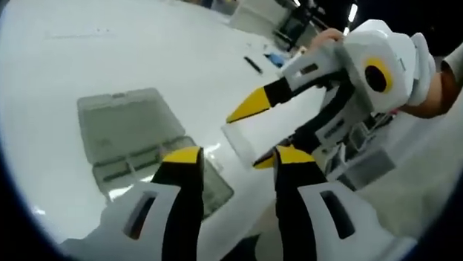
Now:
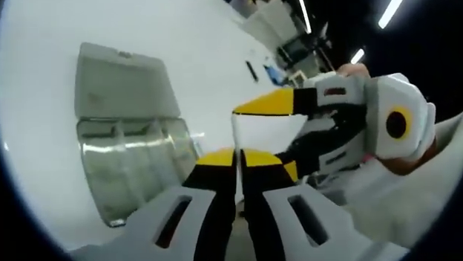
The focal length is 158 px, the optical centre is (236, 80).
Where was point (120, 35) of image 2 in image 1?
[111, 79]
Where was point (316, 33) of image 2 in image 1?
[304, 5]
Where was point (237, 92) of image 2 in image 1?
[243, 90]
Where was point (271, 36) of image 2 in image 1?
[263, 24]
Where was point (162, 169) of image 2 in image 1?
hidden
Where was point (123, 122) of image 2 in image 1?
[133, 156]
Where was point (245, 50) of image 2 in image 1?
[241, 47]
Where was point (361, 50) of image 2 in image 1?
[354, 5]
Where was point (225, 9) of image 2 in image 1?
[209, 15]
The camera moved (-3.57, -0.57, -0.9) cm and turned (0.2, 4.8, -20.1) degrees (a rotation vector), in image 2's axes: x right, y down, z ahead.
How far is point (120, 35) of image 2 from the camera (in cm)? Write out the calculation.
In image 1: (111, 79)
Lens distortion: too large to triangulate
Estimated depth ≈ 24.2 cm
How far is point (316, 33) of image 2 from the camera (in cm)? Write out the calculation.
In image 1: (304, 5)
Lens distortion: too large to triangulate
Estimated depth ≈ 200.2 cm
